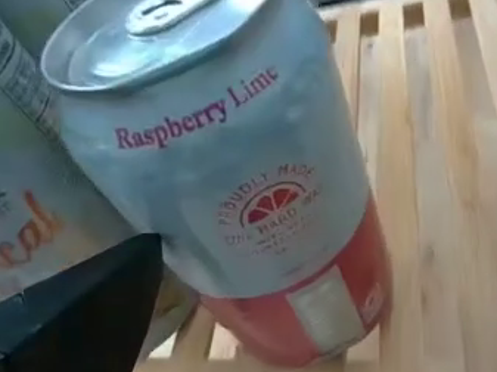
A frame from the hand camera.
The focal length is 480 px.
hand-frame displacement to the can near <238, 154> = 22 mm left, 27 mm up, 8 mm back
